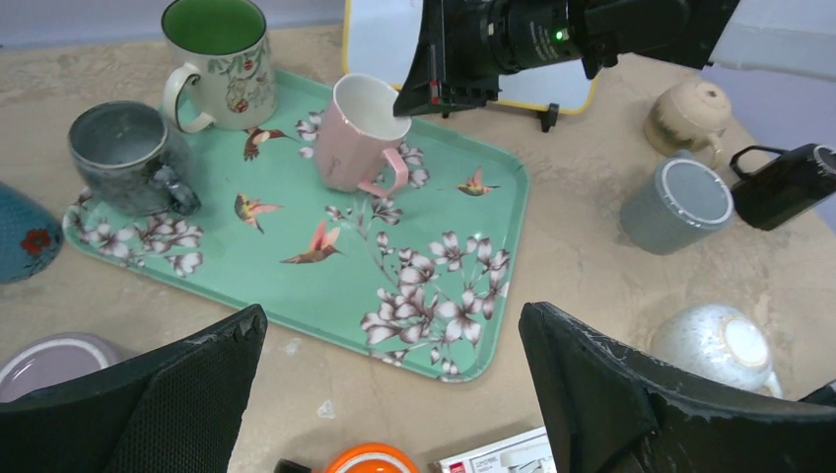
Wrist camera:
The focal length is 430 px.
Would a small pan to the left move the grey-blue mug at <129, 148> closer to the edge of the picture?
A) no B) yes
A)
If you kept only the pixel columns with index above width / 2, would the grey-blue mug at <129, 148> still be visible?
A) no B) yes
A)
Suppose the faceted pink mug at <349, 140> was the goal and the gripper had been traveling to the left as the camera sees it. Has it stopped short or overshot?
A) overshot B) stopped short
B)
